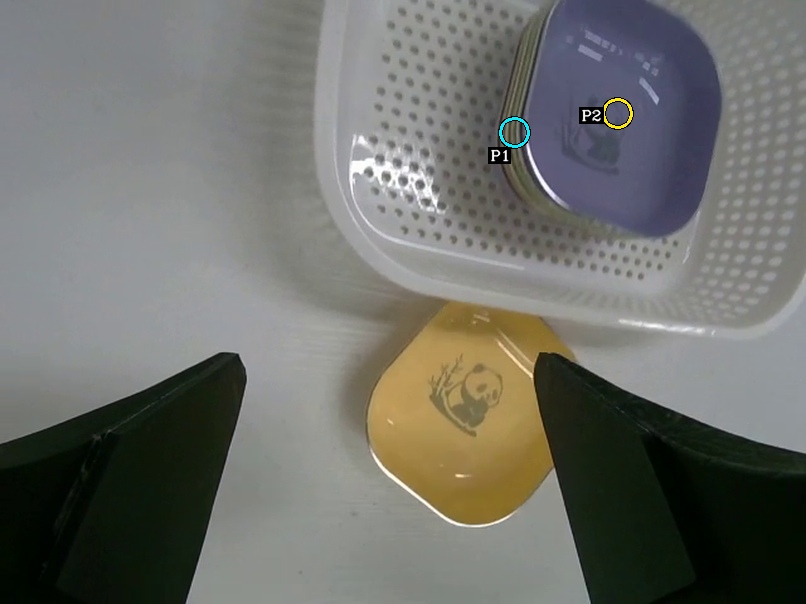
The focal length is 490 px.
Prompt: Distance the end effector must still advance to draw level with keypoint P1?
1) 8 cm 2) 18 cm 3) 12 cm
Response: 2

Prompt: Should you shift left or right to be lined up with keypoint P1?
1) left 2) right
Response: 2

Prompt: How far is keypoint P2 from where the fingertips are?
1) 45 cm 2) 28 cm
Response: 2

